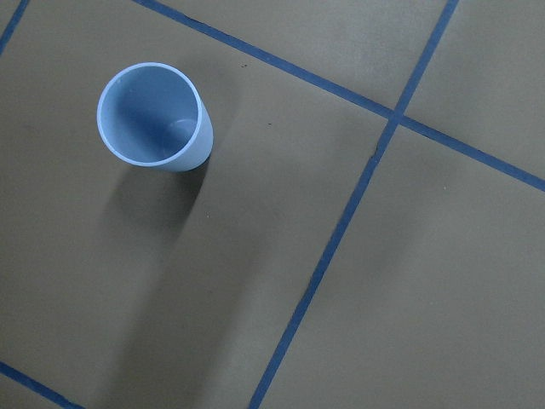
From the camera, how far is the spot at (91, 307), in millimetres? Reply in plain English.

The range from the camera to the spot at (91, 307) is 389 millimetres.

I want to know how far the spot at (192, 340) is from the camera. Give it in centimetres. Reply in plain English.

From where the picture was taken, the spot at (192, 340) is about 38.4 centimetres away.

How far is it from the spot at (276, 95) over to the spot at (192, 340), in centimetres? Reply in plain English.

The 3D distance between the spot at (276, 95) and the spot at (192, 340) comes to 25.5 centimetres.

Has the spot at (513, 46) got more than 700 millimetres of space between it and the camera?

No.

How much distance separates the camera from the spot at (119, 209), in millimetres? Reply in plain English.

From the lens, the spot at (119, 209) is about 394 millimetres away.

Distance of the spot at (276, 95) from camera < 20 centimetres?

No.

